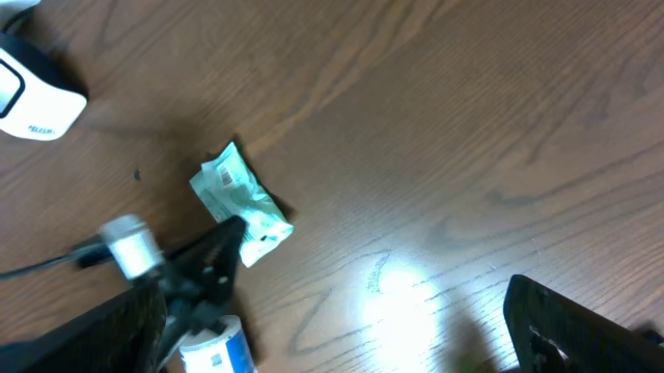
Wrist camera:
To reach the pale green packet at (231, 193), the hand has to go left.
The forward offset of the pale green packet at (231, 193) from the gripper's fingertips along the approach axis is 0.286 m.
